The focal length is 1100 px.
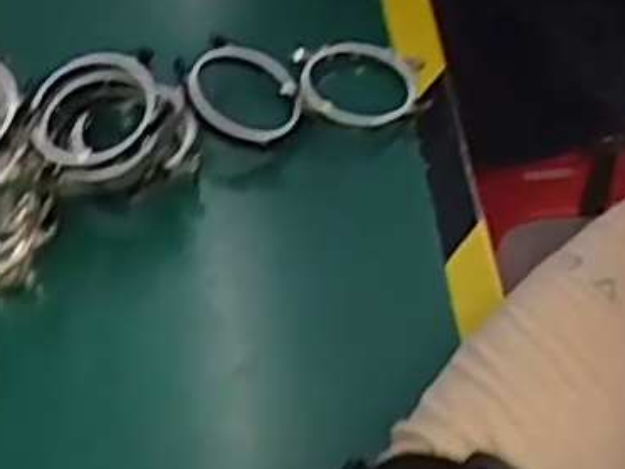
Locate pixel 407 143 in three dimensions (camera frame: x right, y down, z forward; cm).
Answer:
(3.7, -3.6, 43.0)

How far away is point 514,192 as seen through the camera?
0.84 m

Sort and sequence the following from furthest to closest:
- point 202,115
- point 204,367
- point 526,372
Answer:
1. point 204,367
2. point 202,115
3. point 526,372

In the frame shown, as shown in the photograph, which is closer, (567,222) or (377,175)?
(377,175)

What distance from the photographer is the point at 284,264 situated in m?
0.44

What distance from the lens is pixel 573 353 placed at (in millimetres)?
316

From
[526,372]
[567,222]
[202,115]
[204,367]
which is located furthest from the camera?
[567,222]

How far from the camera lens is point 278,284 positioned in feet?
1.47

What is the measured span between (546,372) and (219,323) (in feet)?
0.58

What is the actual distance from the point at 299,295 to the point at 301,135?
6.9cm

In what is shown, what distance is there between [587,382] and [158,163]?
0.561 ft

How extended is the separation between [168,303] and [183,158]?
7.1 cm

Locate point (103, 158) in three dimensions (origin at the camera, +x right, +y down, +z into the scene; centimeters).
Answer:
(-7.2, -2.6, 38.0)

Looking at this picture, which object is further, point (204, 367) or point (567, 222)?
point (567, 222)

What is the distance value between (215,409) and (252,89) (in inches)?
5.39

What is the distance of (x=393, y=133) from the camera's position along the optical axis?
0.43m

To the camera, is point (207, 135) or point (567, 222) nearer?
point (207, 135)

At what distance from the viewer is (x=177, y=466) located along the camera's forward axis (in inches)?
18.69

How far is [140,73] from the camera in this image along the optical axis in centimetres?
39.3

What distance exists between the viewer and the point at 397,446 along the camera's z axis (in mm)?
311

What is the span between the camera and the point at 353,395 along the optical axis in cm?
47.2

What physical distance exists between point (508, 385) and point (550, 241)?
0.59 metres

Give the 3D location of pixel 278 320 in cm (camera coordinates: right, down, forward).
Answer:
(-1.4, 3.5, 45.5)
